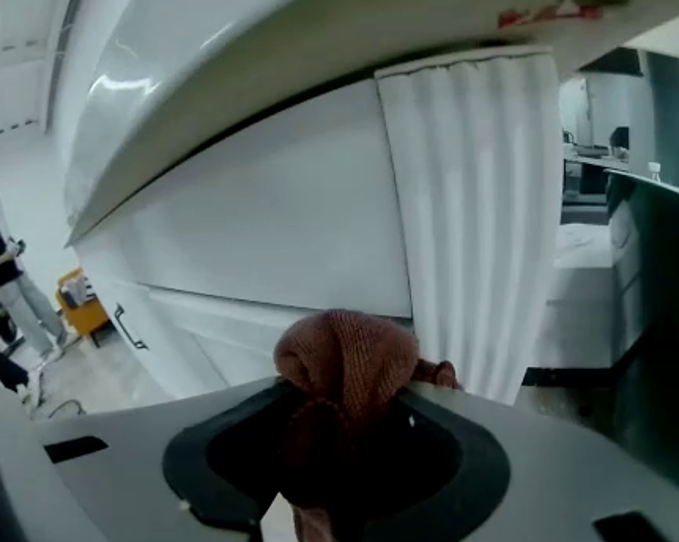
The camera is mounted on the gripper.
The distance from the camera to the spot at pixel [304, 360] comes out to 9.0 centimetres.
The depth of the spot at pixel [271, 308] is 13.4 centimetres.
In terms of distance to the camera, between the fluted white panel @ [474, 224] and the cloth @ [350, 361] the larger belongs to the cloth.
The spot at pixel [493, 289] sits 7.7 centimetres from the camera.
